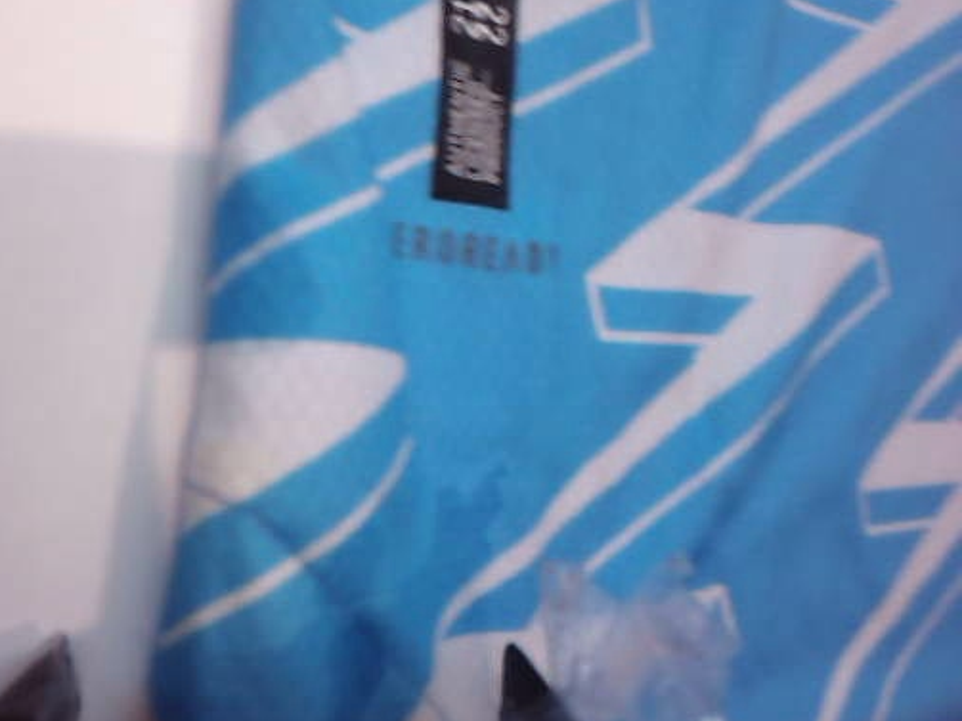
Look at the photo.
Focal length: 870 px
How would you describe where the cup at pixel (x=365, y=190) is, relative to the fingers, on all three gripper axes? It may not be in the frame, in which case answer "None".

None

